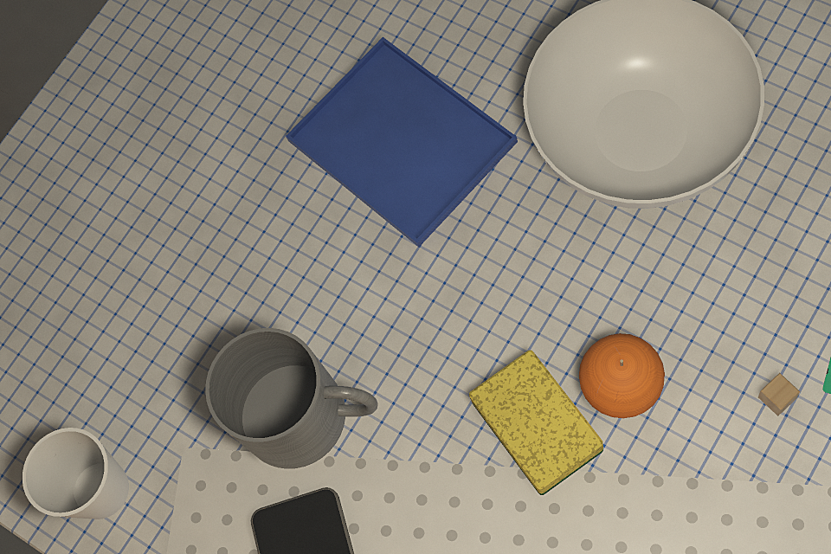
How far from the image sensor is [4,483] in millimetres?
1095

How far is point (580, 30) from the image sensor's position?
3.640 feet

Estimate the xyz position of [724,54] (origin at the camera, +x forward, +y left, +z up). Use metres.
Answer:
(1.090, -0.266, 0.191)

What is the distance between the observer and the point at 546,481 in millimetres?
997

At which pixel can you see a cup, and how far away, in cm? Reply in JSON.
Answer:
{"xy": [74, 476], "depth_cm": 107.6}

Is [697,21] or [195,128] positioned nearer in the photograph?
[697,21]

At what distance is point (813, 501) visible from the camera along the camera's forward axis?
0.989 metres

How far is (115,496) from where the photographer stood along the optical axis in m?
1.041

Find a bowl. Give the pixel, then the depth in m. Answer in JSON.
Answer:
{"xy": [643, 100], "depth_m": 1.127}

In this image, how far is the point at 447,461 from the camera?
3.424ft

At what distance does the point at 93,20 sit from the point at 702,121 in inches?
23.48

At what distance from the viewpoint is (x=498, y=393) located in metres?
1.028

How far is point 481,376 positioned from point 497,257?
0.108 m

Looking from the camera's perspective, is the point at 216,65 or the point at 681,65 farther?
the point at 216,65

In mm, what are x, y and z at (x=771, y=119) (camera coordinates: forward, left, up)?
(1107, -310, 138)

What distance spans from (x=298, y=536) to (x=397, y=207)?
0.300m

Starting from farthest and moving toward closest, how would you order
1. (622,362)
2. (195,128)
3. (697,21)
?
(195,128)
(697,21)
(622,362)

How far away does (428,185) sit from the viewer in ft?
3.708

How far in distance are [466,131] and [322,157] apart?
0.133m
